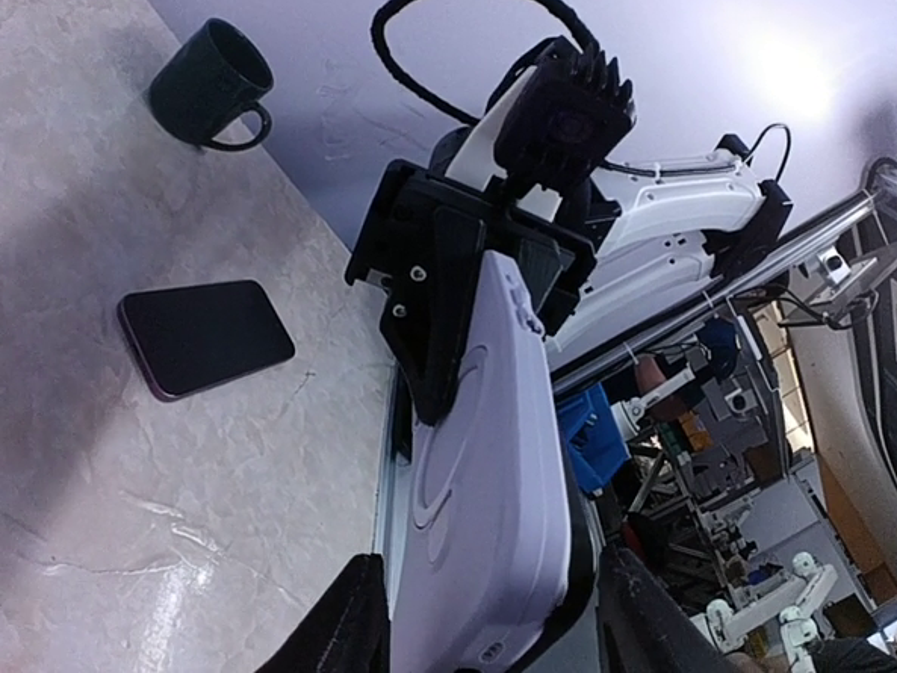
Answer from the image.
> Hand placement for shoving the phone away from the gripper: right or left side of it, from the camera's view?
Right
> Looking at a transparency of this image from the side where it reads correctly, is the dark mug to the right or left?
Left
